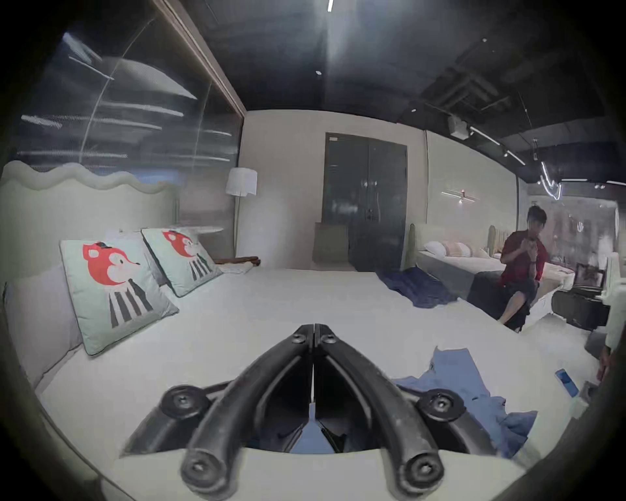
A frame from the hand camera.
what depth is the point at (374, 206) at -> around 282.7 centimetres
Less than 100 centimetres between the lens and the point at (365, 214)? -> nope
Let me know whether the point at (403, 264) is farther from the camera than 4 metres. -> nope
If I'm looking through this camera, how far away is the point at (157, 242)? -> around 70.7 centimetres
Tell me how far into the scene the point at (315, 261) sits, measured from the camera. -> around 190.6 centimetres
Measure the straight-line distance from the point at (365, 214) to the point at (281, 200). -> around 134.4 centimetres
